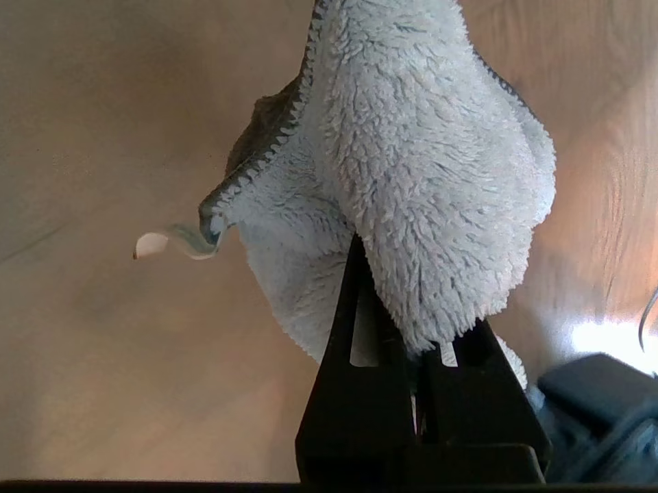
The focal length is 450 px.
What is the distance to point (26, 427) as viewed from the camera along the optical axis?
307 mm

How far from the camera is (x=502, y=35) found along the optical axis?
384 mm

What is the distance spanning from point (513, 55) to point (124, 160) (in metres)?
0.338

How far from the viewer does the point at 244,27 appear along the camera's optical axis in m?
0.296

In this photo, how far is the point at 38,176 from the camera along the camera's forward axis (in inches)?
10.47

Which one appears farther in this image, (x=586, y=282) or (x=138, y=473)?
(x=586, y=282)

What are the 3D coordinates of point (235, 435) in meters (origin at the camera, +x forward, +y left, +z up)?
(0.402, 0.083, -0.169)

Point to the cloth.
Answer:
(415, 172)

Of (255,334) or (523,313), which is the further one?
(523,313)

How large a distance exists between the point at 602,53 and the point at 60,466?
23.80 inches

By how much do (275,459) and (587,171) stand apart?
0.460m

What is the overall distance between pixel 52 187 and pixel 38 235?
0.031 meters

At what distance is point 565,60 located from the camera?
423 mm

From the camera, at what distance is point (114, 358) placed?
324mm

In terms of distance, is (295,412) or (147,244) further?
(295,412)

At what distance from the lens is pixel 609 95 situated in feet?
1.526

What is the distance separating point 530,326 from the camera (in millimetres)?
550

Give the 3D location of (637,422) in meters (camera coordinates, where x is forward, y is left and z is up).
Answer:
(0.424, -0.313, -0.179)
